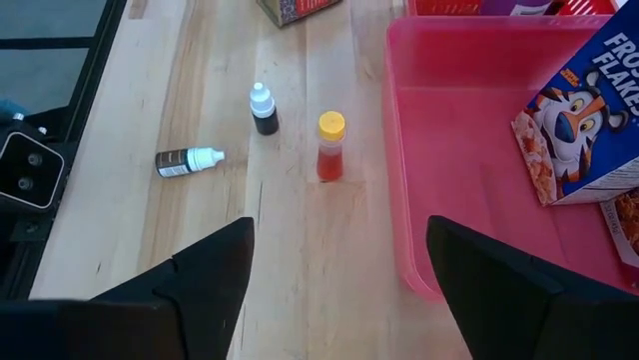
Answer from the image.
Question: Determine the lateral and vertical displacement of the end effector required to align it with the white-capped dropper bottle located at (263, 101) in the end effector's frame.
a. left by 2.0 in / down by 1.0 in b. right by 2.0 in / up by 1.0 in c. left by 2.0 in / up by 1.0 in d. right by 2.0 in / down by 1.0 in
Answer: c.

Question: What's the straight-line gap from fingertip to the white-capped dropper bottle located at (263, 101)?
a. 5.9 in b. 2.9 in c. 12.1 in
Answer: a.

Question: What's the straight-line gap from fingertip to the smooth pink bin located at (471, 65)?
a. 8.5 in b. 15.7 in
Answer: a.

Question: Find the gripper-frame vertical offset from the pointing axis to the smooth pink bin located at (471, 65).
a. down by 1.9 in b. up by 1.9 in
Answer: b.

